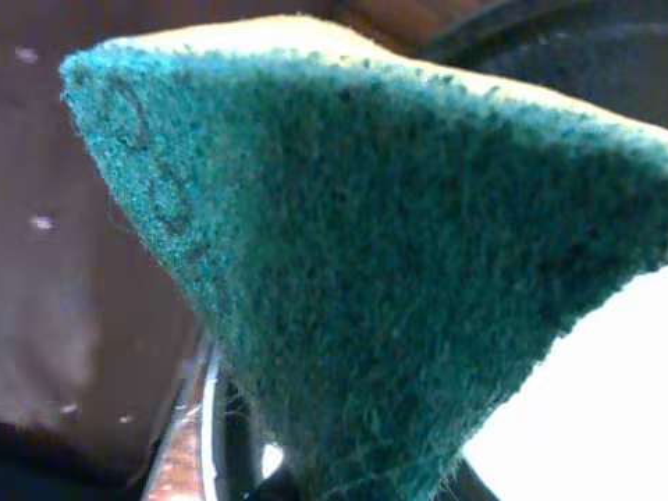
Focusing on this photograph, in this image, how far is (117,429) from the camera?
190mm

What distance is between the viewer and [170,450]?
0.191 metres

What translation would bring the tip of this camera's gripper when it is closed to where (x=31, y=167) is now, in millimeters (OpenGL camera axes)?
(-116, 64, -76)

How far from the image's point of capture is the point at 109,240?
0.176 metres

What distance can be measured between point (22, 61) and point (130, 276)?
0.081 m

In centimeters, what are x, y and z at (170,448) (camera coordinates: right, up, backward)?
(-6.7, -8.1, -19.1)

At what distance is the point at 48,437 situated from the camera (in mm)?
190

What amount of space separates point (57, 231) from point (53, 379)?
0.194 ft

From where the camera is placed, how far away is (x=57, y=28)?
0.532 feet

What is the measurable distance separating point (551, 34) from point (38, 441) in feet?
0.844

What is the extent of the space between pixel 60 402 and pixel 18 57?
0.129 metres

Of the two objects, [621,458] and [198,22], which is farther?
[621,458]

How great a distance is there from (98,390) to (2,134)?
0.331ft

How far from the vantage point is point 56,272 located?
17.8 centimetres

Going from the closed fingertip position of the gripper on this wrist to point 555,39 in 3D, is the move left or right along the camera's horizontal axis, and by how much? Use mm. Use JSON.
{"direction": "right", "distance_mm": 77}

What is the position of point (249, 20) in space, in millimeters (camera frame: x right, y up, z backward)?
(-29, 80, -160)

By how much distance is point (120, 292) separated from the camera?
180 millimetres

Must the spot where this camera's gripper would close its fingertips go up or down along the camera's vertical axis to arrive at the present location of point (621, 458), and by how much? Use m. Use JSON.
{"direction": "down", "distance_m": 0.068}

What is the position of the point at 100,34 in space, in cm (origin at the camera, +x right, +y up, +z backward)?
(-8.0, 7.4, -16.2)

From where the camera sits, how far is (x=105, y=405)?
189mm

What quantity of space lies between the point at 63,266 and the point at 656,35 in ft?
0.801

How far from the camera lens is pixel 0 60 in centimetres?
16.4

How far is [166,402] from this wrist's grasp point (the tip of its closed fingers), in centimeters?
12.3
